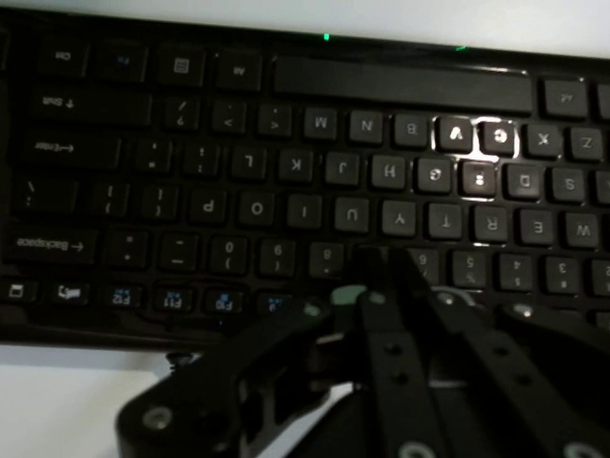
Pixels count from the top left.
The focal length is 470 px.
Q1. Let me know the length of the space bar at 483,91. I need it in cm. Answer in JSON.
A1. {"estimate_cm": 10.9}

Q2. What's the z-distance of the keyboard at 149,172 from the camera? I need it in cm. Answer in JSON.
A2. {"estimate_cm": 18.5}

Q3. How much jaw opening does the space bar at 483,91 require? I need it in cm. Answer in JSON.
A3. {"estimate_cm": 1.6}

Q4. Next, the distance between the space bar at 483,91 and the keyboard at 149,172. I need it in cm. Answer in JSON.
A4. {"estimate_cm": 14.3}

